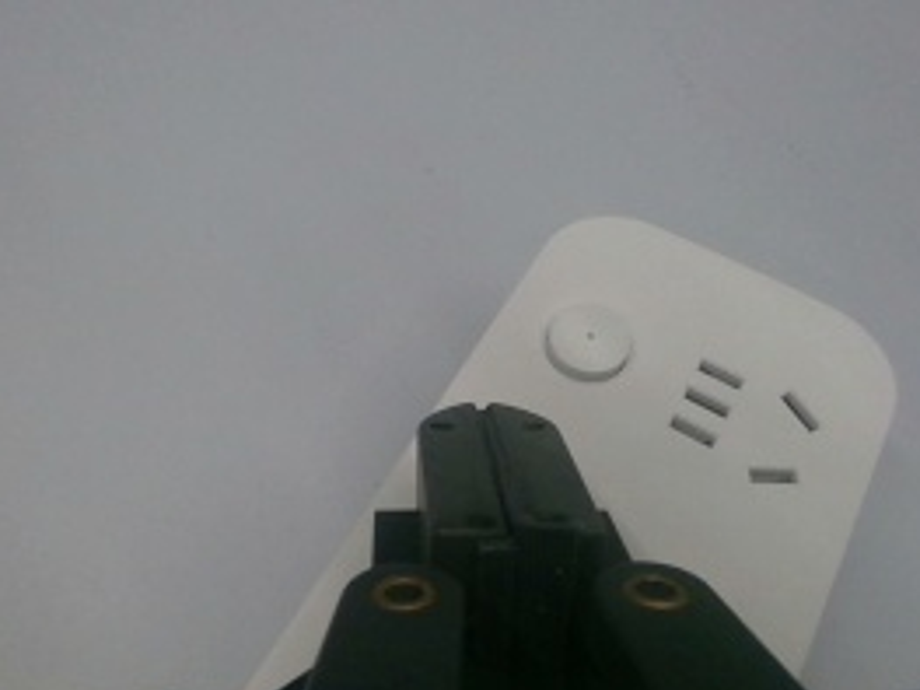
**Question:** For grasp planning: is the width of the round button less than 1 inch?
**Answer:** Yes.

**Question:** What is the camera-frame offset (left/right, up/down, forward/back) of the socket at 711,383 relative to the round button at 585,341? Use inches.
**Answer:** 0.8 inches to the right; 0.3 inches down; 0.1 inches back.

